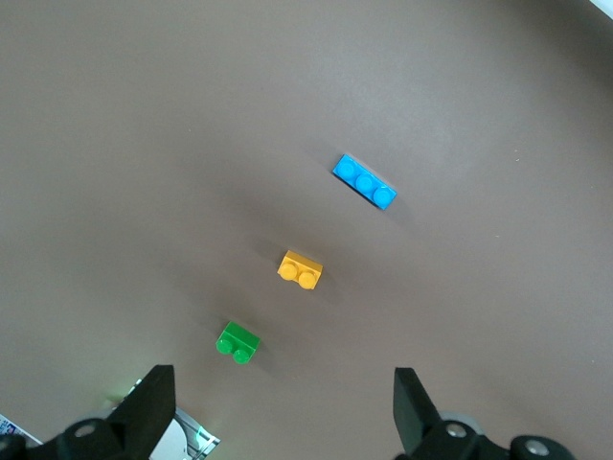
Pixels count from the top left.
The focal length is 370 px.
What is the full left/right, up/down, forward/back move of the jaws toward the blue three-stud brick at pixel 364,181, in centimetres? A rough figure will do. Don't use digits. right nine centimetres; up ten centimetres; forward thirty-seven centimetres
